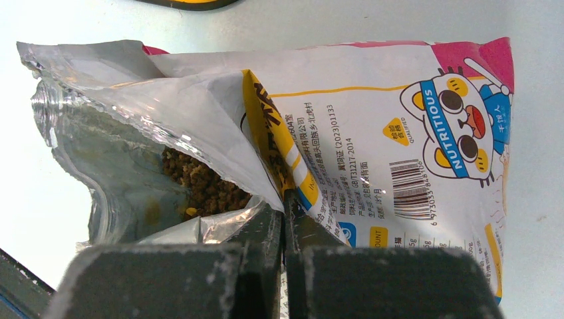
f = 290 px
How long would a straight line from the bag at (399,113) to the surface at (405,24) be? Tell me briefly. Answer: Roughly 17.4 cm in a straight line.
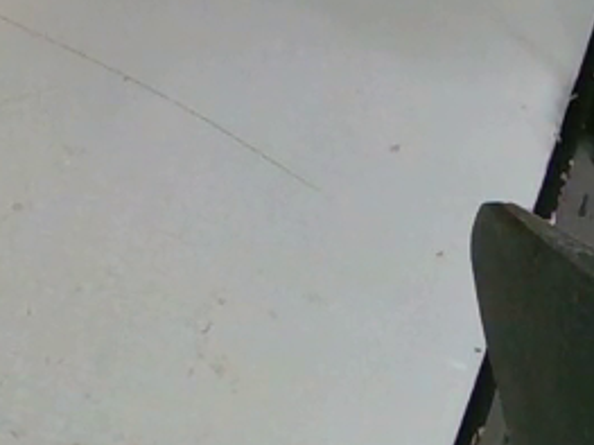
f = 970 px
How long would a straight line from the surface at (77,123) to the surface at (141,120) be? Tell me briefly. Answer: Roughly 2.2 cm in a straight line.
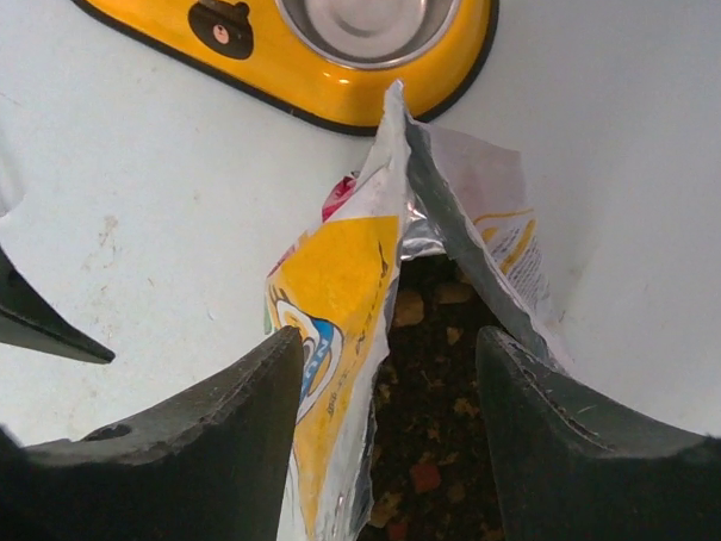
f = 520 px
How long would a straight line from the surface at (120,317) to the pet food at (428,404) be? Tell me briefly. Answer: Roughly 27.4 cm in a straight line.
